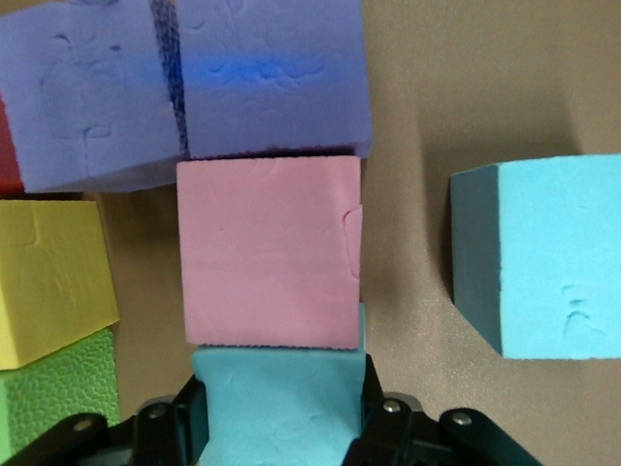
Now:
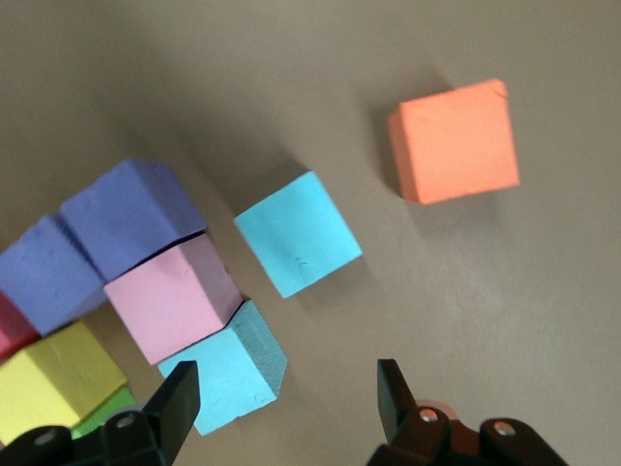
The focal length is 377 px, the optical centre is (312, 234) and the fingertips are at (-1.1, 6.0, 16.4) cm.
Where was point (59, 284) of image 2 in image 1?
[101, 118]
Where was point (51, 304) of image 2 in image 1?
[69, 145]
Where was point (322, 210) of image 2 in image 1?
out of view
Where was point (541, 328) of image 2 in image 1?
out of view
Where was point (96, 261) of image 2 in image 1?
[188, 110]
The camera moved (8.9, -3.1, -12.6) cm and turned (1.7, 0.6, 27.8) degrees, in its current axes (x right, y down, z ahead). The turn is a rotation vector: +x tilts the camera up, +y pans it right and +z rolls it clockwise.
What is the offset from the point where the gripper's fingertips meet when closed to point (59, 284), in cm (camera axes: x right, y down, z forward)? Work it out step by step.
In image 1: (101, 118)
Lens distortion: small
Corrected for the turn = (101, 118) rotated by (-1.7, -0.6, -27.8) degrees = (70, 242)
Disparity in y = 242 - 284 = -42 px
Pixels from centre = 242 - 234 = 8 px
Depth = (focal length · move down - pixels from centre · move ahead) / disparity = (377 · (-3.1) - 8 · (-12.6)) / (-42) = (-1168.7 - (-100.8)) / (-42) = -1067.9 / (-42) = 25.4 cm
Right of the camera ≈ -17.2 cm
Down from the camera ≈ 3.5 cm
From the fingertips = (right, down, depth) - fingertips = (-17.2, 3.5, 25.4) - (-1.1, 6.0, 16.4) = (-16.1, -2.5, 9.0) cm
Between the fingers? no
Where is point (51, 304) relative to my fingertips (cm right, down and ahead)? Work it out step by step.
In image 1: (69, 145)
Lens distortion: small
Corrected for the turn = (69, 145) rotated by (-1.7, -0.6, -27.8) degrees = (53, 281)
Disparity in y = 281 - 304 = -23 px
Pixels from centre = 281 - 234 = 47 px
Depth = (focal length · move down - pixels from centre · move ahead) / disparity = (377 · (-3.1) - 47 · (-12.6)) / (-23) = (-1168.7 - (-592.2)) / (-23) = -576.5 / (-23) = 25.1 cm
Right of the camera ≈ -17.6 cm
Down from the camera ≈ 4.7 cm
From the fingertips = (right, down, depth) - fingertips = (-17.6, 4.7, 25.1) - (-1.1, 6.0, 16.4) = (-16.5, -1.3, 8.7) cm
Between the fingers? no
